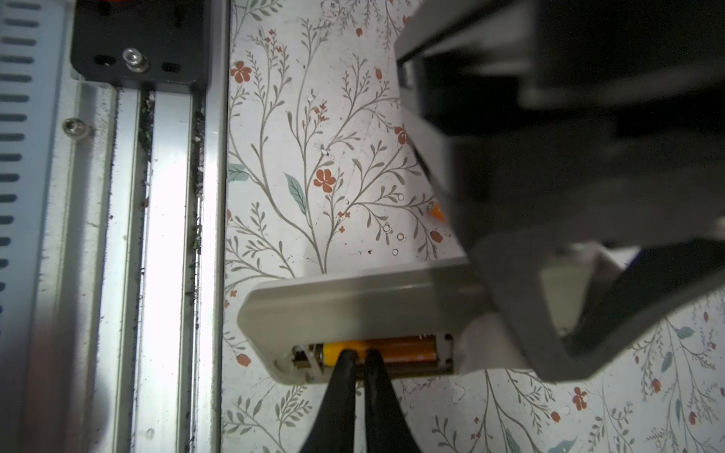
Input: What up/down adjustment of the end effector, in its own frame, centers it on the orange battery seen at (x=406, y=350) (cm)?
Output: 0.8 cm up
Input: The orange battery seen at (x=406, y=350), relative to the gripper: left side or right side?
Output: right
